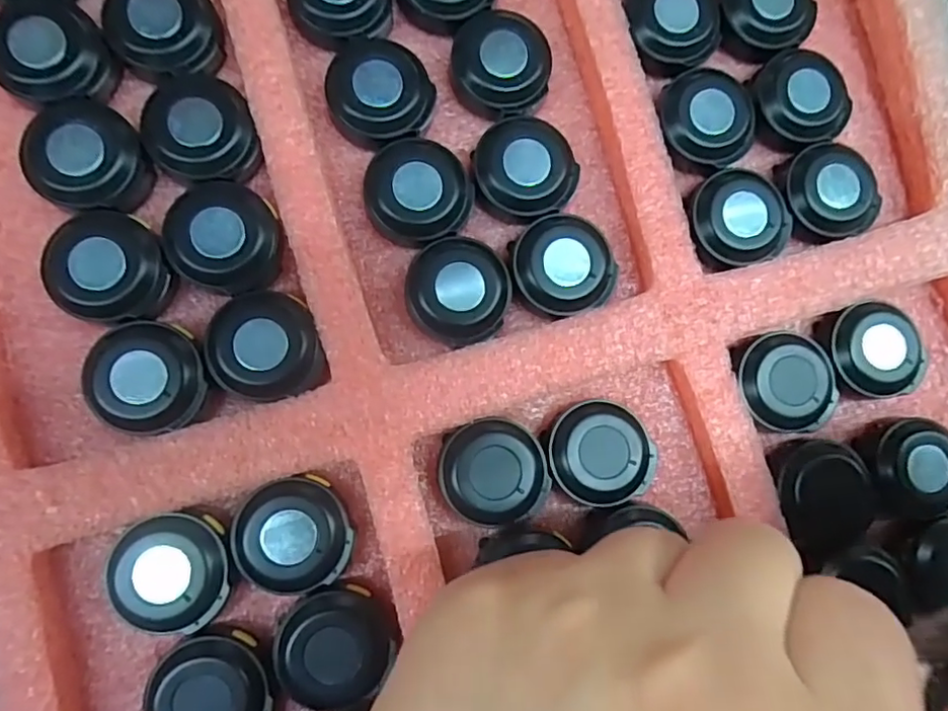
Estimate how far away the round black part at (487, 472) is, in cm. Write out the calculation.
Edge pixels: (438, 479), (551, 479)
Actual size ≈ 3.1 cm
Size in pixels = 551 - 438 = 113 px
Focal length ≈ 610 px
Depth = focal length * actual size / size in pixels = 610 * 3.1 / 113 = 16.7 cm
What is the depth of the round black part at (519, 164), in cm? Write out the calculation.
Edge pixels: (471, 170), (580, 170)
Actual size ≈ 3.2 cm
Size in pixels = 580 - 471 = 109 px
Depth = focal length * actual size / size in pixels = 610 * 3.2 / 109 = 17.9 cm
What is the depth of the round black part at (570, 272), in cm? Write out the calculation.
Edge pixels: (509, 266), (617, 266)
Actual size ≈ 3.2 cm
Size in pixels = 617 - 509 = 108 px
Depth = focal length * actual size / size in pixels = 610 * 3.2 / 108 = 18.1 cm
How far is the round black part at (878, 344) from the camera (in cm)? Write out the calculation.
Edge pixels: (829, 349), (925, 350)
Actual size ≈ 2.9 cm
Size in pixels = sqrt((925 - 829)^2 + (350 - 349)^2) = 96 px
Depth = focal length * actual size / size in pixels = 610 * 2.9 / 96 = 18.4 cm
